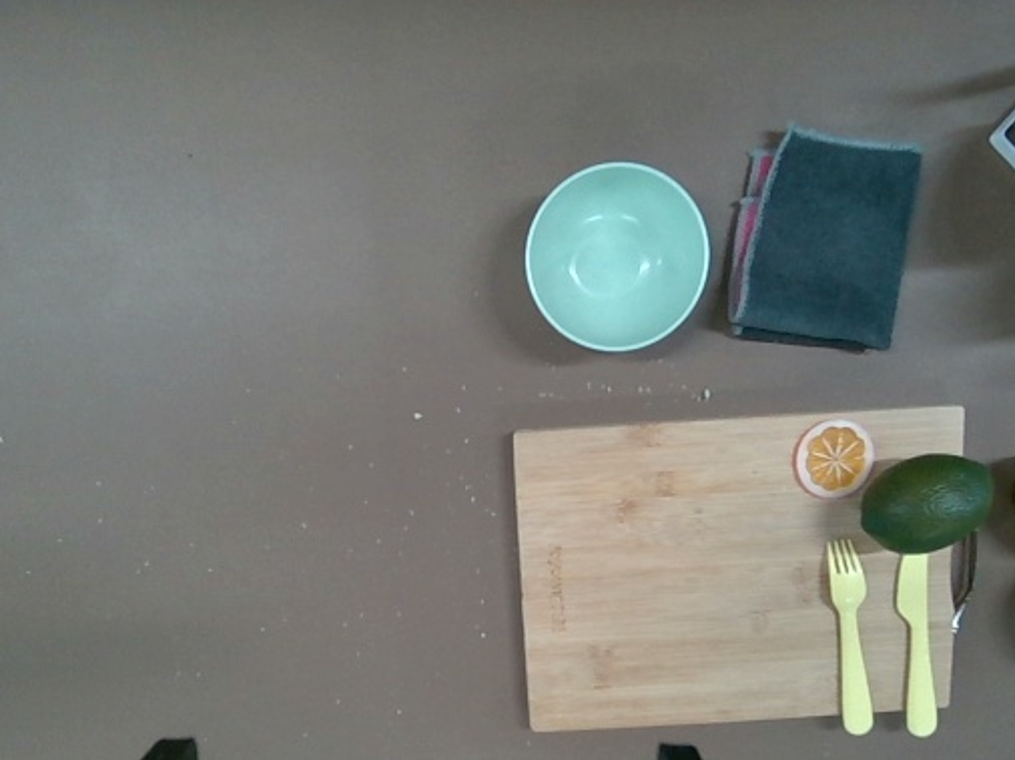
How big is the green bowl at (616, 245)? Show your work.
Actual size ≈ 12.1 cm
Edge pixels: (617, 163), (617, 349)
Apparent size = 349 - 163 = 186 px
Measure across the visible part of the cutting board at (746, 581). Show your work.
Actual size ≈ 23.7 cm
Edge pixels: (737, 419), (755, 719)
Apparent size = √((755 - 737)² + (719 - 419)²) = 301 px
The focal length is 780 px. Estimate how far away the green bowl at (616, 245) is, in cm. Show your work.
Depth = focal length × actual size / apparent size = 780 × 12.1 / 186 = 50.7 cm
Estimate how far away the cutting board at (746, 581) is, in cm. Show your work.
Depth = focal length × actual size / apparent size = 780 × 23.7 / 301 = 61.4 cm
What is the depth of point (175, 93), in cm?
54.4
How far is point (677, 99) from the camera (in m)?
0.538
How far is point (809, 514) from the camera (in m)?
0.572
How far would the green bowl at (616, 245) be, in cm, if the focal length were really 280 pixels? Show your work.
Depth = focal length × actual size / apparent size = 280 × 12.1 / 186 = 18.2 cm
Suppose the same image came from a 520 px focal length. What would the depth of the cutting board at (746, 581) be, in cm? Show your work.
Depth = focal length × actual size / apparent size = 520 × 23.7 / 301 = 40.9 cm
